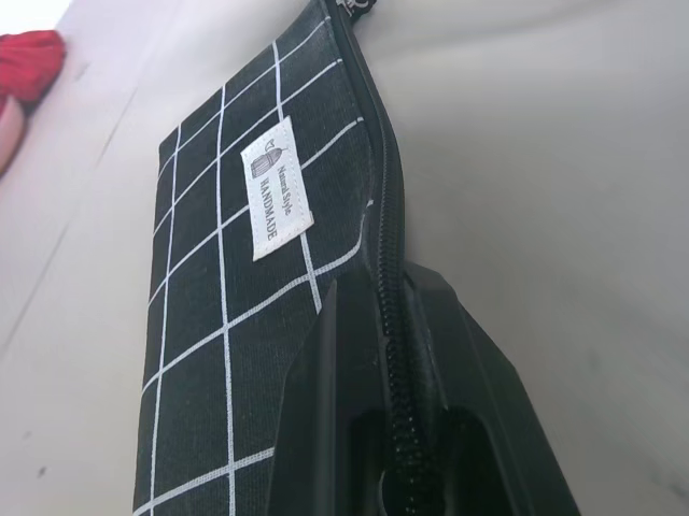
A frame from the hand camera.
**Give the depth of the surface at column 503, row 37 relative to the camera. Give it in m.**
0.146m

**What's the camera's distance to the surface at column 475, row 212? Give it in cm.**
11.6cm

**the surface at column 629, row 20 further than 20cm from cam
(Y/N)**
N

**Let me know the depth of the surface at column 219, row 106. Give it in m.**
0.195m

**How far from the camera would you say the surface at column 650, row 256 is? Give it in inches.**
3.6in

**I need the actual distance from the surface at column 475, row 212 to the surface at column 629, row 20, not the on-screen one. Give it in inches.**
3.0in

